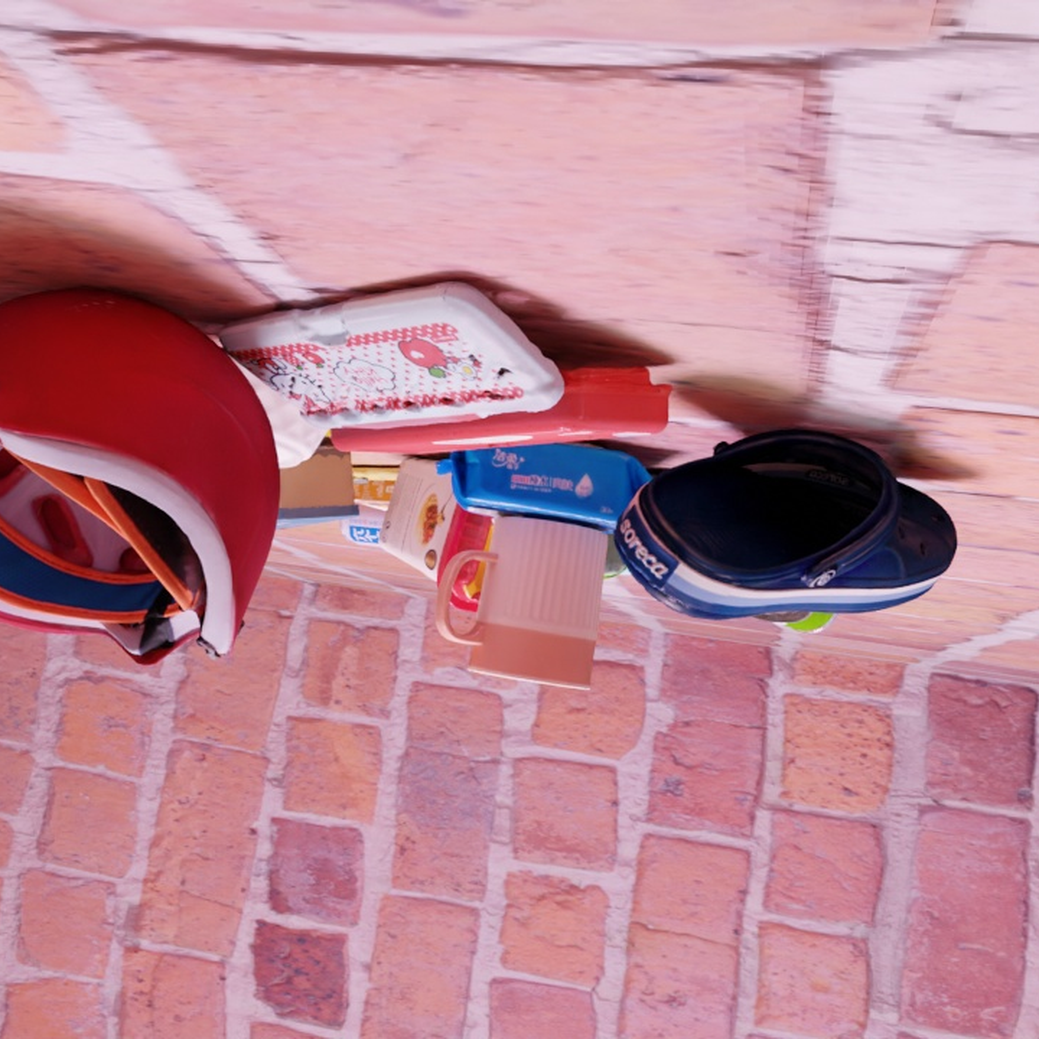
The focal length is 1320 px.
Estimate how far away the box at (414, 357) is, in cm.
66.0
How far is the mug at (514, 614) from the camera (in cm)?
88.9
